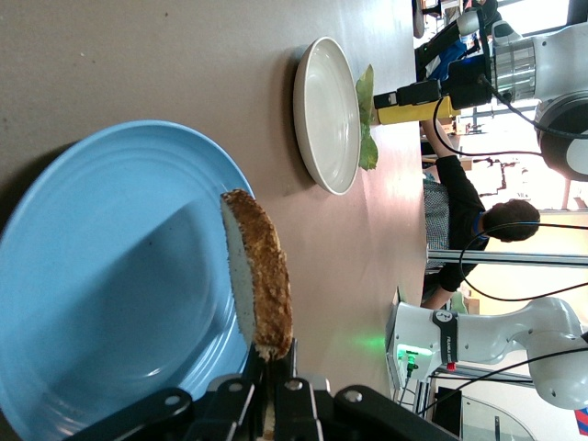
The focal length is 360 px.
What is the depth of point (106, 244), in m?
0.202
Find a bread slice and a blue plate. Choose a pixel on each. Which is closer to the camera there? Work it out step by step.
Bread slice: pixel (260, 280), depth ~ 13.8 cm
Blue plate: pixel (117, 310), depth ~ 20.7 cm
Comparison: 13.8 < 20.7
Closer: bread slice
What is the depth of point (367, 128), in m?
0.634
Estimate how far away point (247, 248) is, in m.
0.144
